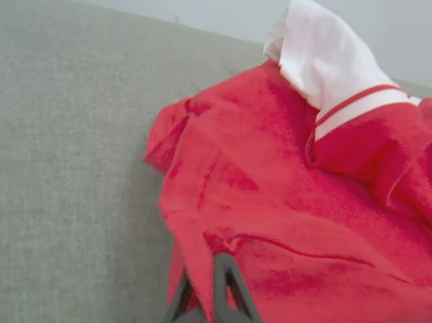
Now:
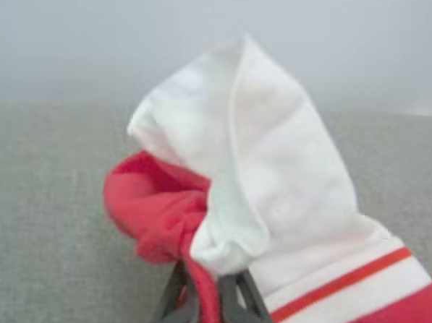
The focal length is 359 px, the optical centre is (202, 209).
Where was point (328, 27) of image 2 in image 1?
[267, 4]
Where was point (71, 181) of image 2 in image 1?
[79, 26]
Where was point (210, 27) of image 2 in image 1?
out of view
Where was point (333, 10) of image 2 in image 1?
out of view
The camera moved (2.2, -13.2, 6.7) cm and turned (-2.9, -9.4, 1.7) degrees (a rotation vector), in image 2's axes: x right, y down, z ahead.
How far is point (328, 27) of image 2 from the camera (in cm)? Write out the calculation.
Match in image 1: (267, 4)
Lens distortion: small
With the camera's turn undone = (267, 4) rotated by (2.9, 9.4, -1.7) degrees = (326, -34)
Disparity in y = -34 − 27 = -61 px
Pixels from centre = -34 − 209 = -243 px
Depth = (focal length × move down − pixels from centre × move ahead) ÷ disparity = (359 × (-13.2) − (-243) × 6.7) ÷ (-61) = (-4738.8 − (-1628.1)) ÷ (-61) = -3110.7 ÷ (-61) = 51.0 cm
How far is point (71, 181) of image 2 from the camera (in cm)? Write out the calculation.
Match in image 1: (79, 26)
Lens distortion: small
With the camera's turn undone = (79, 26) rotated by (2.9, 9.4, -1.7) degrees = (134, 14)
Disparity in y = 14 − 181 = -167 px
Pixels from centre = 14 − 209 = -195 px
Depth = (focal length × move down − pixels from centre × move ahead) ÷ disparity = (359 × (-13.2) − (-195) × 6.7) ÷ (-167) = (-4738.8 − (-1306.5)) ÷ (-167) = -3432.3 ÷ (-167) = 20.6 cm
